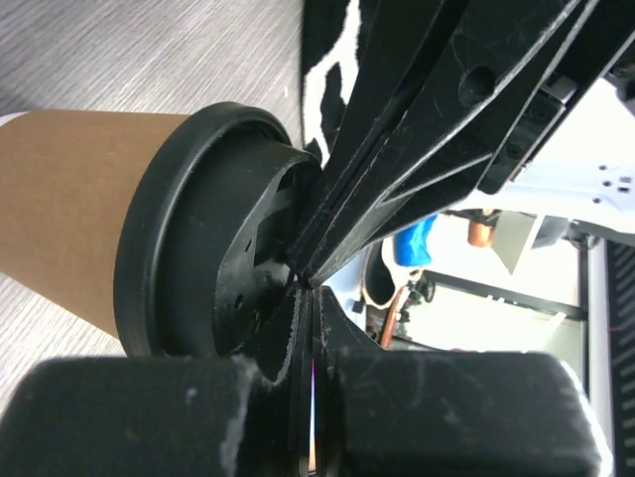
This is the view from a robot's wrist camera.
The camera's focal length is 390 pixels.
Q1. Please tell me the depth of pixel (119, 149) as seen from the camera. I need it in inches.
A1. around 4 in

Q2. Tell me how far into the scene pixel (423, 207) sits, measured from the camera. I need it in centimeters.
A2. around 15 cm

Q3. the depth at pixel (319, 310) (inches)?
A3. around 4 in

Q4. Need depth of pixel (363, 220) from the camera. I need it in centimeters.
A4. around 12 cm

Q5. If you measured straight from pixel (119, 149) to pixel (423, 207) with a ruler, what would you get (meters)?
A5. around 0.11 m

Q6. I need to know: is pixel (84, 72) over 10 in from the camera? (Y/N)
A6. N

